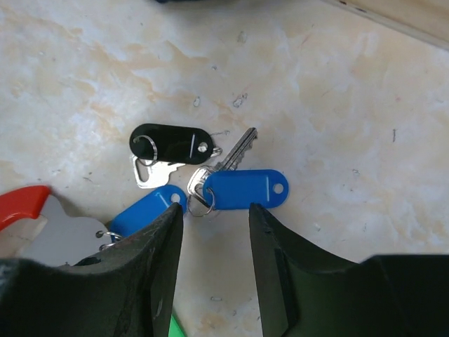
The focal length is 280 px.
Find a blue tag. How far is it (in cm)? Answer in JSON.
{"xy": [236, 189], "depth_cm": 15.6}
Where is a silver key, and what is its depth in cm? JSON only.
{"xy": [233, 159], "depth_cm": 16.1}
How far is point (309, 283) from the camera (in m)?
0.054
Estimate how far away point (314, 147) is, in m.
0.159
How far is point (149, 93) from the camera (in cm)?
16.5
